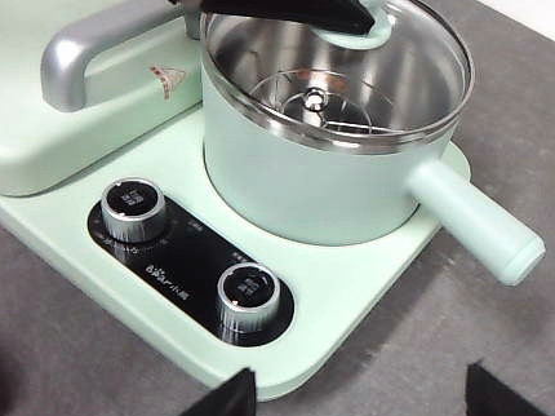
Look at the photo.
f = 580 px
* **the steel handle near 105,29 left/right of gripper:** left
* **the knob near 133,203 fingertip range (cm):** 24
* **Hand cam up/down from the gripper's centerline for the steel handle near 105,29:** up
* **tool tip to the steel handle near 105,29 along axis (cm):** 25
